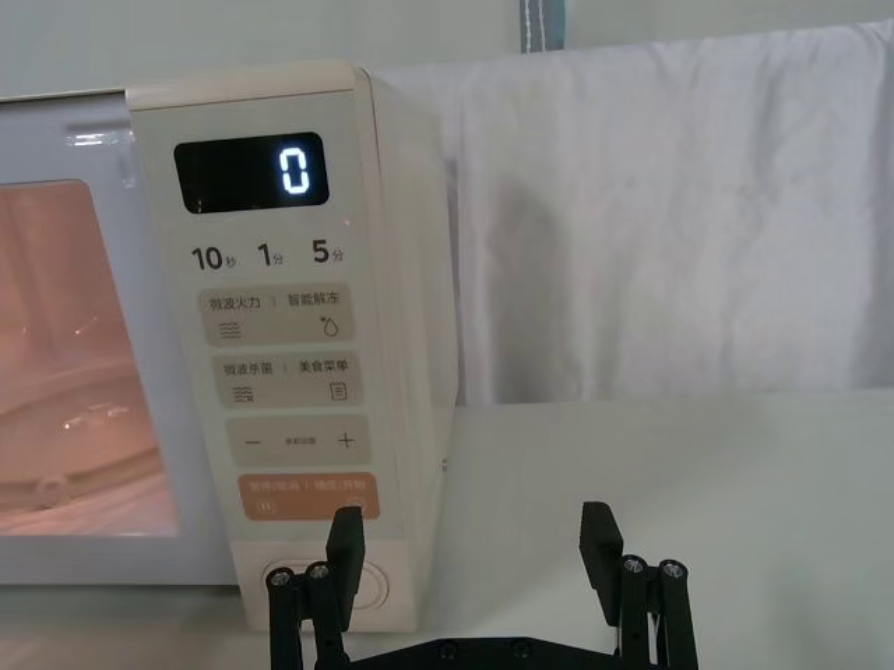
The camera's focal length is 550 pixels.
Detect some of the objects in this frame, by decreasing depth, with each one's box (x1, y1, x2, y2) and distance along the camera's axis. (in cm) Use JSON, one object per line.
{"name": "white cloth curtain", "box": [380, 22, 894, 405], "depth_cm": 50.9}
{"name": "white microwave oven", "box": [0, 63, 457, 630], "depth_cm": 20.3}

